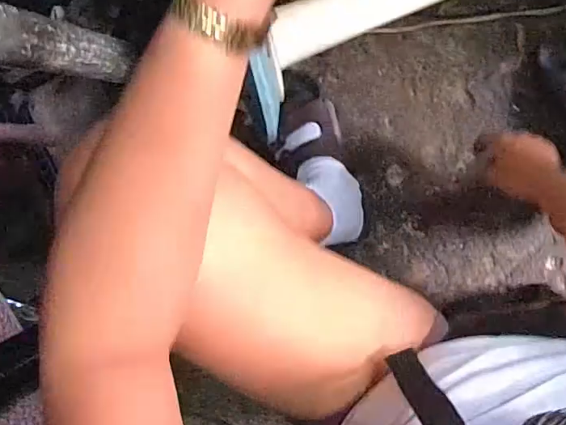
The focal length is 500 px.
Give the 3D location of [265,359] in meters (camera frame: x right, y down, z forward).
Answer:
(-0.018, 0.113, 0.376)

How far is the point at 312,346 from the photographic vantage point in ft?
1.247

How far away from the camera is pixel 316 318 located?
1.273 feet

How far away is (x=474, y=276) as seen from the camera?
0.704m

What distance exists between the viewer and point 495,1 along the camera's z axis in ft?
2.068

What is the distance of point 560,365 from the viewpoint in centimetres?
31.8

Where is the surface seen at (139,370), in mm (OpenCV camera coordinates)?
(-78, 82, 244)

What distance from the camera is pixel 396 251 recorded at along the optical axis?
73.0cm

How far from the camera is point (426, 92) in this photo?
0.681 meters

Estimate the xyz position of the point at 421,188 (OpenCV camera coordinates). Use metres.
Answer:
(0.200, -0.035, 0.705)

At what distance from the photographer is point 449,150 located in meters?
0.683

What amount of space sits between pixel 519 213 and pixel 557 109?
0.537 ft

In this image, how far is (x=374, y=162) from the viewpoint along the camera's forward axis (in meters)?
0.722
